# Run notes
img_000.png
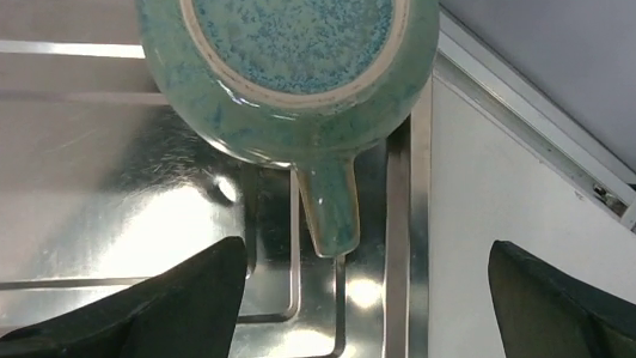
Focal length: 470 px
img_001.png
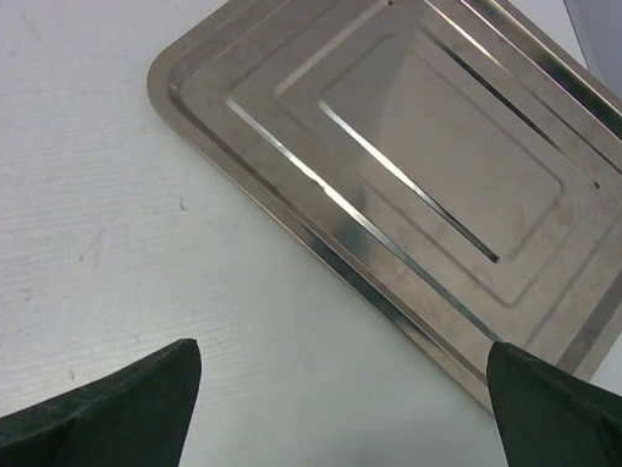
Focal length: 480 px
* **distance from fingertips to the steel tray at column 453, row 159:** 23.9 cm
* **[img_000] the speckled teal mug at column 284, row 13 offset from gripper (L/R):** left by 2.6 cm
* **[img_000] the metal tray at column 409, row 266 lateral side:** right
